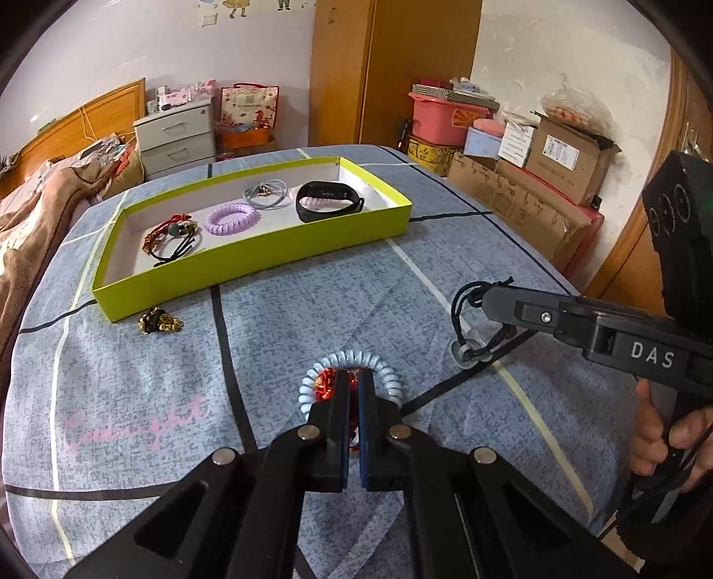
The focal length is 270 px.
The spot at pixel (509, 196) vs the spot at pixel (292, 135): is the first one nearer the camera? Format: JSON Answer: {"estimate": true}
please estimate depth for the spot at pixel (123, 308)
I need it in mm. Roughly is fine. Format: JSON Answer: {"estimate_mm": 151}
what depth is the spot at pixel (534, 108) at
I need it in mm. Roughly is fine. Format: JSON Answer: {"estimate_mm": 685}
Work out which of the spot at pixel (304, 529) and the spot at pixel (271, 112) is closer to the camera. Format: JSON Answer: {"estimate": "spot at pixel (304, 529)"}
What's the camera's distance to the spot at pixel (437, 414) (mm)? Roughly is fine. Format: JSON Answer: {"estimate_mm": 136}
